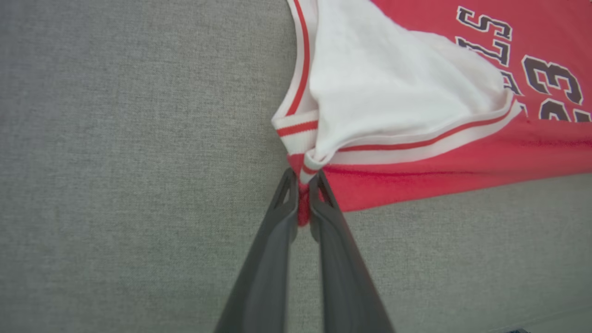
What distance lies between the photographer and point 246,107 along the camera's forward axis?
141 mm

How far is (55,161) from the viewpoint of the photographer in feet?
0.393

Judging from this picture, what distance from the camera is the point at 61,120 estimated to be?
123mm

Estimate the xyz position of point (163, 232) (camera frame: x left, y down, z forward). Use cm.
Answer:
(7.3, 4.2, 12.4)

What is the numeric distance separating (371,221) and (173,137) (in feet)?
0.432

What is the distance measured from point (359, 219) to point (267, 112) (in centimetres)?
9.0

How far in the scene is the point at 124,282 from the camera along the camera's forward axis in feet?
0.385

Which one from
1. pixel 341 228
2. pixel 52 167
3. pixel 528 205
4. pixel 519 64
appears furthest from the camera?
pixel 519 64

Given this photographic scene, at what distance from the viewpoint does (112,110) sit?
129 millimetres

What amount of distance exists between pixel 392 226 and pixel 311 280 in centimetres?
6.2

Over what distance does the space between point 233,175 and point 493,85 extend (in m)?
0.193

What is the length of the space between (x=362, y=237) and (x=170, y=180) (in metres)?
0.120

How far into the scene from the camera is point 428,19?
182mm

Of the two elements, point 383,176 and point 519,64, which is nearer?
point 383,176

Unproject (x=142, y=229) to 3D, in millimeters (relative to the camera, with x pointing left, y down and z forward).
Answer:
(84, 39, 122)

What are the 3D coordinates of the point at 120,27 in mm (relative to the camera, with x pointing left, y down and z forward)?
(112, -83, 138)

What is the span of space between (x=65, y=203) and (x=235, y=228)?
0.306 feet

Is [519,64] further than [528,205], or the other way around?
[519,64]

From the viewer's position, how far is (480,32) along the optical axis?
194 mm

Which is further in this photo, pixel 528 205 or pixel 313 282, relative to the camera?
pixel 528 205

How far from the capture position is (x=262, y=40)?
0.151 m

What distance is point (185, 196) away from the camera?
0.419ft

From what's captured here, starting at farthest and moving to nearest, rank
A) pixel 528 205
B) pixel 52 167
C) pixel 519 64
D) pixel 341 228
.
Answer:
pixel 519 64
pixel 528 205
pixel 52 167
pixel 341 228
